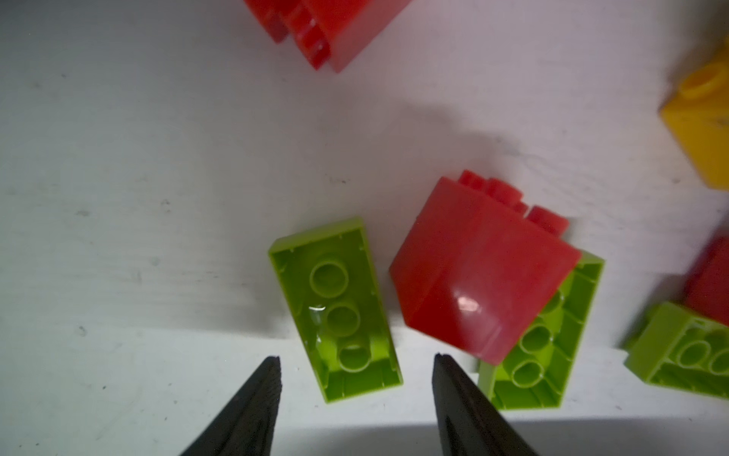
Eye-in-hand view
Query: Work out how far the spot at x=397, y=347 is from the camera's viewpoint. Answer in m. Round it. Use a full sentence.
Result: The spot at x=397, y=347 has a depth from the camera of 0.11 metres.
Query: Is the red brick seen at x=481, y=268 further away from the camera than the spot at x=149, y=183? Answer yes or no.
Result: no
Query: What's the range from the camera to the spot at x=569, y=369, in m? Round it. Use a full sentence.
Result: Looking through the camera, the spot at x=569, y=369 is about 0.10 metres away.
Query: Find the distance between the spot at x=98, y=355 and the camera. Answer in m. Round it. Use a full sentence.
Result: The z-distance from the camera to the spot at x=98, y=355 is 0.11 metres.
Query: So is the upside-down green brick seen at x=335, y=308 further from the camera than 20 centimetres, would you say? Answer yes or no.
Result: no
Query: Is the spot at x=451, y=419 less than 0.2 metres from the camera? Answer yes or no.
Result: yes
